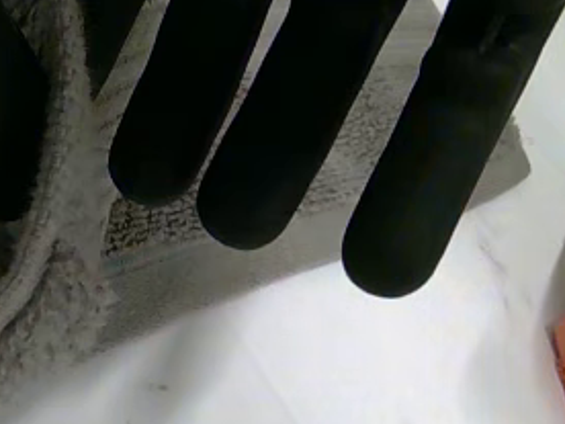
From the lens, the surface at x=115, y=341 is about 17.8 cm away.
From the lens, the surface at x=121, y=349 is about 17.8 cm away.
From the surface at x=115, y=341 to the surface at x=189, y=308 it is 2.7 cm.
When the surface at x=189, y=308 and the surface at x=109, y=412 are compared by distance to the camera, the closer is the surface at x=109, y=412.
